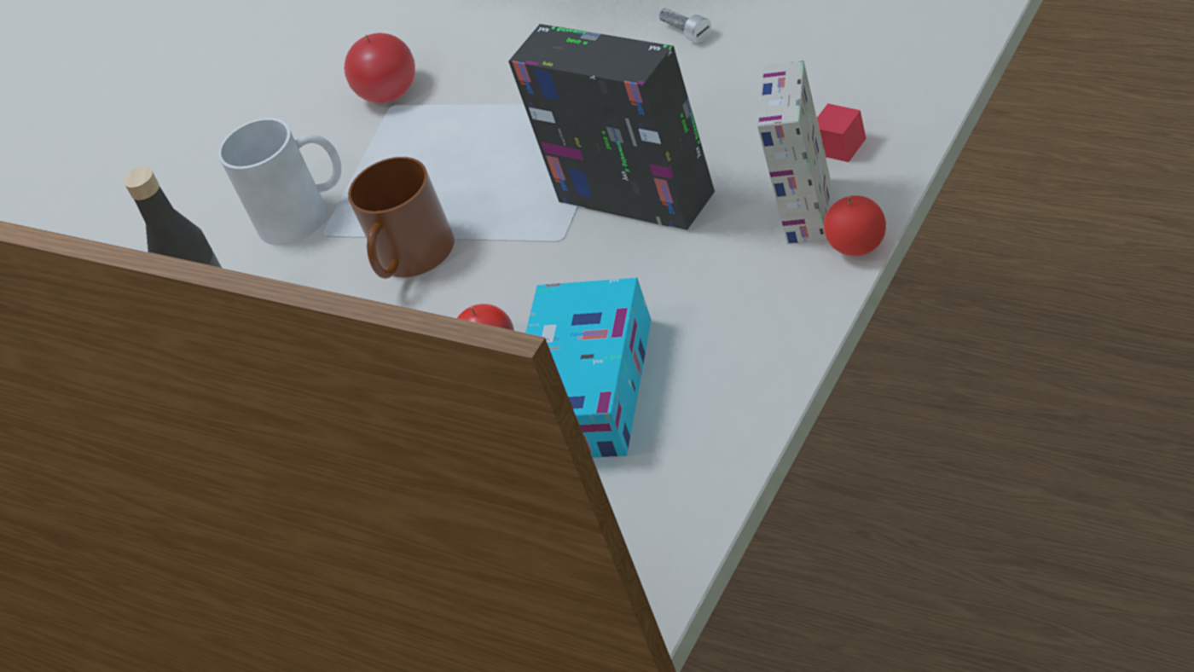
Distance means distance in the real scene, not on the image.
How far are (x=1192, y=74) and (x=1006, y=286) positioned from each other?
1.869ft

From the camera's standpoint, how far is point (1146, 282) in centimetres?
300.9

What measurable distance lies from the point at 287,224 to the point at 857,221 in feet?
2.101

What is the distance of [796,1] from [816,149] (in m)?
0.359

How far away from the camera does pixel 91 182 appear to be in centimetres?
230.2

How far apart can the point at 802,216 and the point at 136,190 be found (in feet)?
2.131

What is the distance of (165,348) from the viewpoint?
1.566m

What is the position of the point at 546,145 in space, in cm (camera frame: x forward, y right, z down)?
(199.2, -5.2, -19.6)

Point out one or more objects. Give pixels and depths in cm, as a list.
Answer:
- box (794,151): 183.6 cm

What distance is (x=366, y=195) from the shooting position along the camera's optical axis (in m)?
2.038

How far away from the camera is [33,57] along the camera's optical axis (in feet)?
8.309

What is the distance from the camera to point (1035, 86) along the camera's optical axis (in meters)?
3.392

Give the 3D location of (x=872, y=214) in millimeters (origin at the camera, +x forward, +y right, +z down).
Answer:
(1854, 264, -116)

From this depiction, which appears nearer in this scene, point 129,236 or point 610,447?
point 610,447

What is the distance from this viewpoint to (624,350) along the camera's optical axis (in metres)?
1.798

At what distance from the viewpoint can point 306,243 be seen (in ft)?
6.954

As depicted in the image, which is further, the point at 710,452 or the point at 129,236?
the point at 129,236

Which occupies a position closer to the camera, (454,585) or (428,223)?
(454,585)
